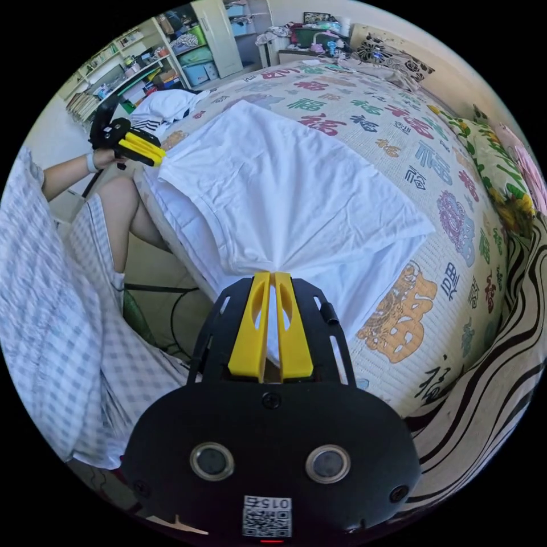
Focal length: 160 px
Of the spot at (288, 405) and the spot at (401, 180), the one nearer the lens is the spot at (288, 405).
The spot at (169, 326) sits 91.3 cm from the camera.
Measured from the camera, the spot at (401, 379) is 22.6 cm away.
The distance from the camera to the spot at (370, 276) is 24.7 cm.
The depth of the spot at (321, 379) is 5.5 cm.
